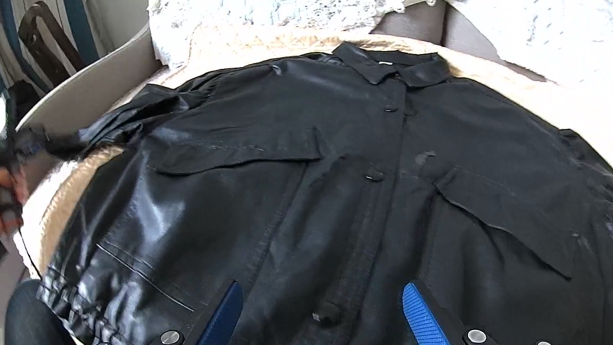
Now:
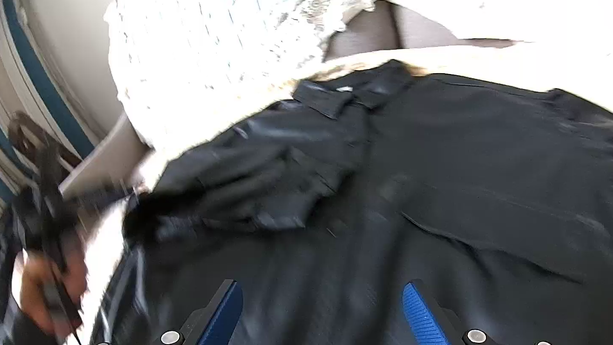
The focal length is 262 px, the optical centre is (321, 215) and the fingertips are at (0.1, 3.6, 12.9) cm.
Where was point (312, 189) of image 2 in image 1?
[346, 138]
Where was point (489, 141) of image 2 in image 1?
[509, 150]
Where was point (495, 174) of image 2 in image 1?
[511, 176]
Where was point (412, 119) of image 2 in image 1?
[445, 109]
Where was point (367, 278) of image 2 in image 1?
[401, 224]
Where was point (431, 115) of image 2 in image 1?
[462, 112]
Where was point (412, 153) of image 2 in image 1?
[443, 136]
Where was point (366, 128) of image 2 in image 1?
[404, 102]
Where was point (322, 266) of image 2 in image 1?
[351, 206]
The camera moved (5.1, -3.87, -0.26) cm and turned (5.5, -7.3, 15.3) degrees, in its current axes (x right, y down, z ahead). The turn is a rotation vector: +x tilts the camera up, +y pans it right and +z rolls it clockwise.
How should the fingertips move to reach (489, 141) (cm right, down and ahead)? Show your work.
In image 1: (509, 150)
Lens distortion: too large to triangulate
Depth by eye ≈ 23.3 cm
Right of the camera ≈ 18.3 cm
Down from the camera ≈ -8.1 cm
Offset = (right, down, depth) − fingertips = (18.3, -8.1, 23.3) − (0.1, 3.6, 12.9) = (18.2, -11.7, 10.4) cm
Is that point where the fingertips would close? no
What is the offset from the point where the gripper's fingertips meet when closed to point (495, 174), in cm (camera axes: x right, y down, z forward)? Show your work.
In image 1: (511, 176)
Lens distortion: too large to triangulate
Depth by eye ≈ 20.8 cm
Right of the camera ≈ 16.6 cm
Down from the camera ≈ -4.0 cm
Offset = (right, down, depth) − fingertips = (16.6, -4.0, 20.8) − (0.1, 3.6, 12.9) = (16.5, -7.6, 7.9) cm
Is that point where the fingertips would close? no
